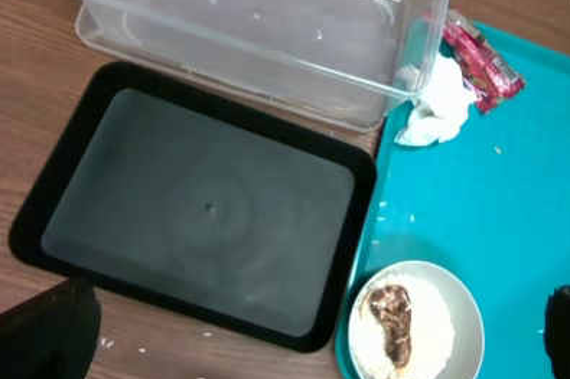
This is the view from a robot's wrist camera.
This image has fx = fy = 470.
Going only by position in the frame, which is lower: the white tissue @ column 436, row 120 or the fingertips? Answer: the fingertips
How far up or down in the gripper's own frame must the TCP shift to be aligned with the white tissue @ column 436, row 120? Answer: 12 cm down
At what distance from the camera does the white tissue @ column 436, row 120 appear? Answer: 48 cm
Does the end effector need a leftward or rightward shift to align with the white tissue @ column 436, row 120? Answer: right
